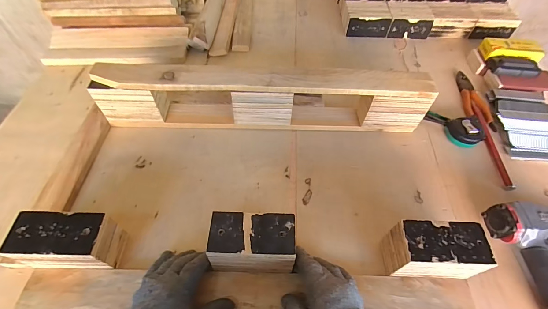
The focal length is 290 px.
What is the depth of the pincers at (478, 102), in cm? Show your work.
Edge pixels: (455, 76), (496, 131)
Real span ≈ 16.5 cm
Apparent span = √((496 − 455)² + (131 − 76)²) = 69 px
Depth = focal length × real span ÷ apparent span = 290 × 16.5 ÷ 69 = 69.3 cm
